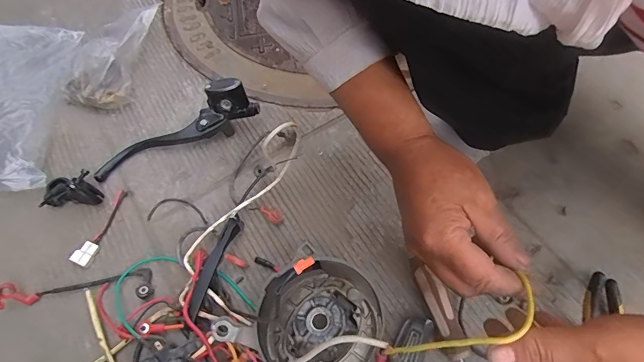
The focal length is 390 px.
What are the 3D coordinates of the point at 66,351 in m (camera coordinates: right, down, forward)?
(-0.284, 0.189, 0.436)

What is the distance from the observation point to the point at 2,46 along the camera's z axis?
23.59 inches

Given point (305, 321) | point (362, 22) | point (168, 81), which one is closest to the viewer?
point (362, 22)

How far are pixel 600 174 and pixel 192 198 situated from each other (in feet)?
1.744

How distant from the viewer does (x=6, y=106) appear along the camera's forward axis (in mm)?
532

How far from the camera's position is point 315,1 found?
287 mm

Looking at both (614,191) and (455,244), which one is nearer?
(455,244)

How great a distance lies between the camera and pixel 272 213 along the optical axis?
48.5cm

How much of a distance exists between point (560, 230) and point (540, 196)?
0.048 metres

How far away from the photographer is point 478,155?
49.7cm

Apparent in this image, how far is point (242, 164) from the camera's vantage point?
534mm

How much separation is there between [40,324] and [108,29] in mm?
481

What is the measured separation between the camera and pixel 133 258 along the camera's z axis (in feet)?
1.585

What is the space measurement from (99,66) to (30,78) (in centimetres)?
9.5

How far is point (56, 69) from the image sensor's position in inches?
24.52

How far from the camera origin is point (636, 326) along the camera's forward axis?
209 mm

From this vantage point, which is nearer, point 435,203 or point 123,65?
point 435,203

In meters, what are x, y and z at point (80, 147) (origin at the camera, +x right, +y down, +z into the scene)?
(-0.346, -0.048, 0.564)

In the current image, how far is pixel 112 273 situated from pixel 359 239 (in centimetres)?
30.3

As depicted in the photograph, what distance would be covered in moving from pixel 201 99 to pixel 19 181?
0.845 feet

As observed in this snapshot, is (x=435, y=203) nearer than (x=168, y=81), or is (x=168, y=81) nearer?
(x=435, y=203)

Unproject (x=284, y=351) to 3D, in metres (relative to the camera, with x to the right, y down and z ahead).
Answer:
(-0.035, 0.158, 0.366)

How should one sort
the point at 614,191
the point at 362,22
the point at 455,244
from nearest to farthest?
the point at 455,244
the point at 362,22
the point at 614,191
